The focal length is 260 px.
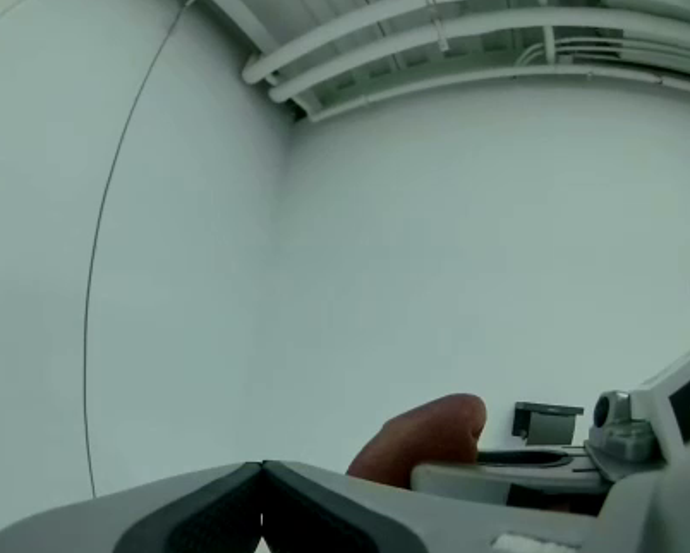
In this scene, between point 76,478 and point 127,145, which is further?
point 127,145

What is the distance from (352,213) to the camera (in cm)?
120.1

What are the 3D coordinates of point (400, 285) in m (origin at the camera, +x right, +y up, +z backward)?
(0.207, -0.032, -0.998)

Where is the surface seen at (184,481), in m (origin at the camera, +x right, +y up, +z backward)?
(-0.051, -0.070, -0.059)

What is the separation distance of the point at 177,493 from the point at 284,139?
1.77 meters

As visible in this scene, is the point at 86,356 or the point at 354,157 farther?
the point at 354,157

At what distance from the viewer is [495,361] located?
79.2cm

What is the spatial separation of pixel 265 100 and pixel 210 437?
1.82 m

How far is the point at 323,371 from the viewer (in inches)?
38.06

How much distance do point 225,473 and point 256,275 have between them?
116.8 cm

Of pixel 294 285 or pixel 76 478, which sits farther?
pixel 294 285

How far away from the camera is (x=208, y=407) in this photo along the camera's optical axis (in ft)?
2.70

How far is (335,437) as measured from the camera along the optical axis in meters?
0.85

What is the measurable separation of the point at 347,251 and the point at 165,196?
2.450 ft

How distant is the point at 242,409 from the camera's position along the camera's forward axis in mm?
994

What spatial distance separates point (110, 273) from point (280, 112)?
4.750ft

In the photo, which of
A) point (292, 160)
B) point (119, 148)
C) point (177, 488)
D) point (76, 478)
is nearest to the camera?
point (177, 488)

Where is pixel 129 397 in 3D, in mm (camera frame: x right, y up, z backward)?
(-644, -358, -549)

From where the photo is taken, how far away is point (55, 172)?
1.415 ft

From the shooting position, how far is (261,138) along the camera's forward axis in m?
1.34

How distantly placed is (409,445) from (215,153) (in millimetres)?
1233

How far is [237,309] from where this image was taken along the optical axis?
3.415ft

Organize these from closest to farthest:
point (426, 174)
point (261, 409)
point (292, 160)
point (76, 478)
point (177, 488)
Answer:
point (177, 488), point (76, 478), point (261, 409), point (426, 174), point (292, 160)
